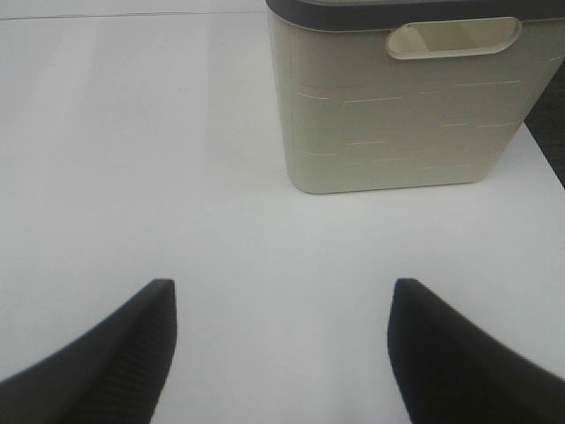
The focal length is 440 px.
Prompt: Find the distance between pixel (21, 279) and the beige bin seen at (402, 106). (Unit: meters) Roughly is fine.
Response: 0.36m

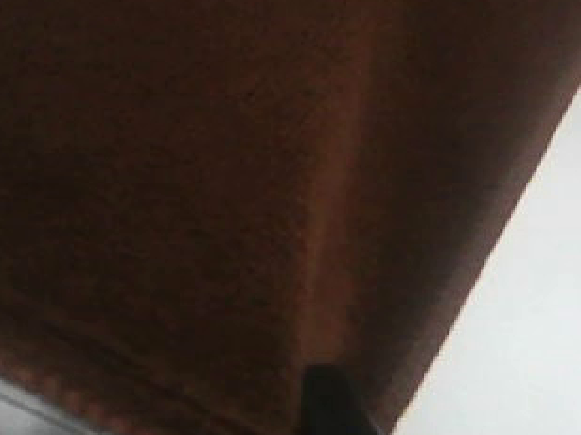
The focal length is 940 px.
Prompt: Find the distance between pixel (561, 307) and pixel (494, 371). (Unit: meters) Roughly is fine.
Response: 0.03m

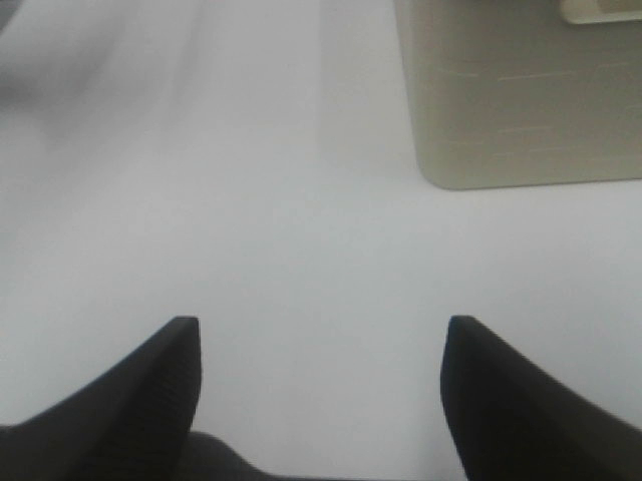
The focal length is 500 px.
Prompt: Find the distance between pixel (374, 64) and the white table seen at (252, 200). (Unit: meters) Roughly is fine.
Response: 0.22m

